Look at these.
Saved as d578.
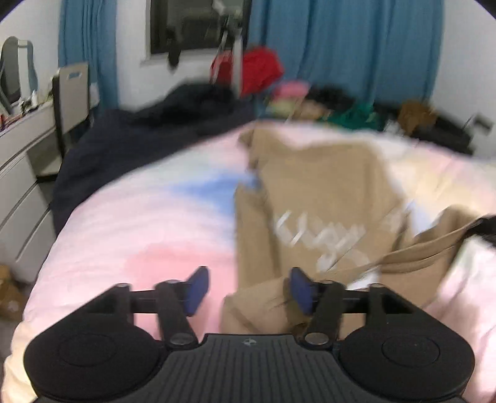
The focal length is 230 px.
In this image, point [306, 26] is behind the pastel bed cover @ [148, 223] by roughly 869 mm.
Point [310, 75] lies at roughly 1403 mm from the camera.
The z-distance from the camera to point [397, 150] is 551 mm.
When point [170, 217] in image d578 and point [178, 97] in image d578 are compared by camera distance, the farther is point [178, 97] in image d578.
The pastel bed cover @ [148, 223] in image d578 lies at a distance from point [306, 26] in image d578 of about 1660 mm.
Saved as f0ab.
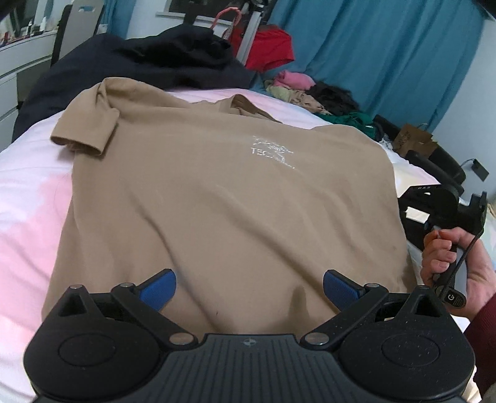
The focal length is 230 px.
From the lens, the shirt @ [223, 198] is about 190 mm away.
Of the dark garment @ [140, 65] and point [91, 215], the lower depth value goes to point [91, 215].
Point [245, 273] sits 157 mm from the camera.
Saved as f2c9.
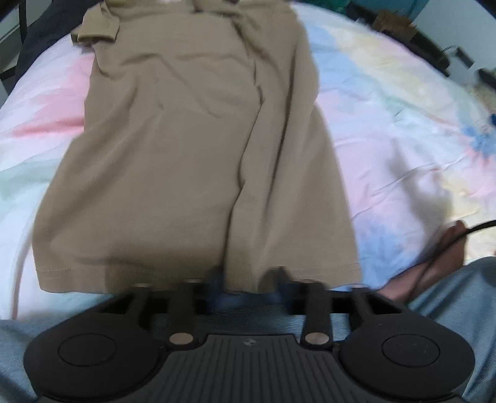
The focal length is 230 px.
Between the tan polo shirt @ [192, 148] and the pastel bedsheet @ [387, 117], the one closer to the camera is the tan polo shirt.
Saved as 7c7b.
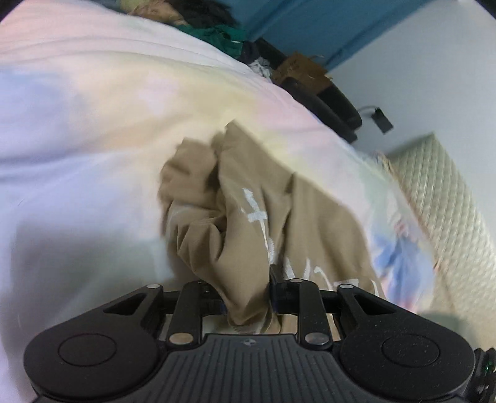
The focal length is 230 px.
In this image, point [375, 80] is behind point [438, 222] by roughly 219 mm.
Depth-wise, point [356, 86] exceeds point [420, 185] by 392 mm.
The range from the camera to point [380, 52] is 1214 mm.
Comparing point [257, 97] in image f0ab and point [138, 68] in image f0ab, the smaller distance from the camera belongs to point [138, 68] in image f0ab.
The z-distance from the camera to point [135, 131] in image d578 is 423 mm.
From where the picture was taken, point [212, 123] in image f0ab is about 280 mm away.
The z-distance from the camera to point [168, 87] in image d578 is 1483 mm.
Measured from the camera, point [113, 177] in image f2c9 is 163 mm away.
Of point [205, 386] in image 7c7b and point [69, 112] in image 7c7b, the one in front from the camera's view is point [205, 386] in image 7c7b.
